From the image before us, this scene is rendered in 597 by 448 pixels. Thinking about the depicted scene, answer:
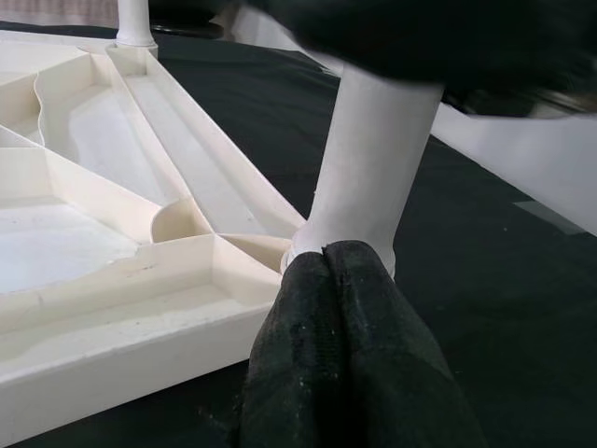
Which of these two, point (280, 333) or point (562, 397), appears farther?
point (562, 397)

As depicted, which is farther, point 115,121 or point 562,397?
point 115,121

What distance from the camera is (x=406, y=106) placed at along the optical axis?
12.1 centimetres

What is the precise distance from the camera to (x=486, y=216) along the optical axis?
34.2 cm

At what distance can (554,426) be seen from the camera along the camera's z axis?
17.4cm

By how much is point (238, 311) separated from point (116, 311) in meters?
0.060

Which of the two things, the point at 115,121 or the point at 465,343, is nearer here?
the point at 465,343

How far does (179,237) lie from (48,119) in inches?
8.22

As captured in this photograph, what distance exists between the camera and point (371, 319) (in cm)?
6.4

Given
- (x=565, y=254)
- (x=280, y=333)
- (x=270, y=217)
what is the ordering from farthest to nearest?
1. (x=565, y=254)
2. (x=270, y=217)
3. (x=280, y=333)

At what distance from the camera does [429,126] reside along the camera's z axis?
0.434 ft

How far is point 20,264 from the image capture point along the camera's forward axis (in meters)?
0.184

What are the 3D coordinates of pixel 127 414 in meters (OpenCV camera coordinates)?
(-0.064, 0.069, 0.139)

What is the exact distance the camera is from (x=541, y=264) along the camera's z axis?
0.950 feet

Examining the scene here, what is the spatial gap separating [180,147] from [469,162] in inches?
12.73

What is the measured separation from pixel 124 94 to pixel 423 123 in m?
0.358

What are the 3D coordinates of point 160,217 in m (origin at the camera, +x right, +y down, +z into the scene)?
(-0.069, -0.004, 0.186)

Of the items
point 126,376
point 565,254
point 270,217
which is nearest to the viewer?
point 126,376

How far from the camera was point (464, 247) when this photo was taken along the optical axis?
0.286m

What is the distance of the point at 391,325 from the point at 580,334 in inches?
9.03

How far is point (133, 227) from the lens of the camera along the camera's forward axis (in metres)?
0.210

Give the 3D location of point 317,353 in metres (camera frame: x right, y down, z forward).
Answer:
(0.002, 0.020, 0.060)

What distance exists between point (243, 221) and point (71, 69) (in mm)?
281
